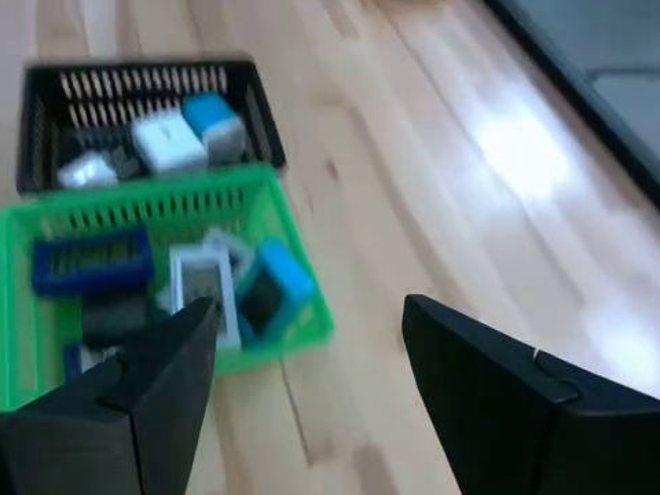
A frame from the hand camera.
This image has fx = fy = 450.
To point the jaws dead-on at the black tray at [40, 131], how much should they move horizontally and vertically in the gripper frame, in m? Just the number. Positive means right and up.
[-0.163, 0.023]
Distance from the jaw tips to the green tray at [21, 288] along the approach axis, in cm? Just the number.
10.5
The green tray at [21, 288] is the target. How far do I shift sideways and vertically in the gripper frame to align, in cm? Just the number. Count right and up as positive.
[-13.9, -4.3]
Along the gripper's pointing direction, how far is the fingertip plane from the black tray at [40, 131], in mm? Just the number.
197
